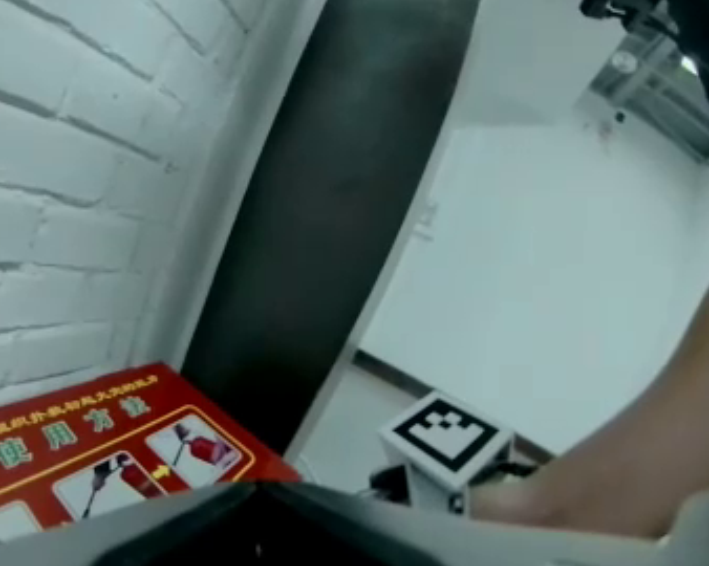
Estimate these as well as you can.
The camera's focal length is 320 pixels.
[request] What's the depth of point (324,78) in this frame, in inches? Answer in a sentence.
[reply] Looking through the camera, point (324,78) is about 15.0 in away.
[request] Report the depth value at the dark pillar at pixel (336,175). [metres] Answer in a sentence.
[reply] The camera is separated from the dark pillar at pixel (336,175) by 0.376 m.
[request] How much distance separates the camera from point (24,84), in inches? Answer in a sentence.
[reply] Measured from the camera, point (24,84) is 4.7 in away.
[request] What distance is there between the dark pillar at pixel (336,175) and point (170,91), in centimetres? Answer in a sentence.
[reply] Measured point to point, the dark pillar at pixel (336,175) and point (170,91) are 20.1 cm apart.
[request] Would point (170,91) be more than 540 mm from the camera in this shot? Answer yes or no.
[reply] No.
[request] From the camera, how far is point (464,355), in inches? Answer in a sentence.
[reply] The distance between the lens and point (464,355) is 105.8 in.
